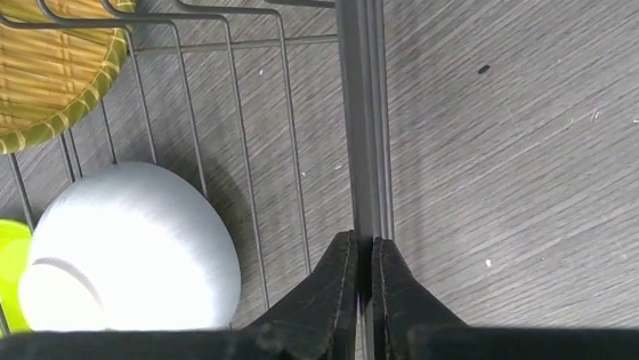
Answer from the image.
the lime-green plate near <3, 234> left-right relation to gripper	Left.
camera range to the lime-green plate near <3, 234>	36.1 centimeters.
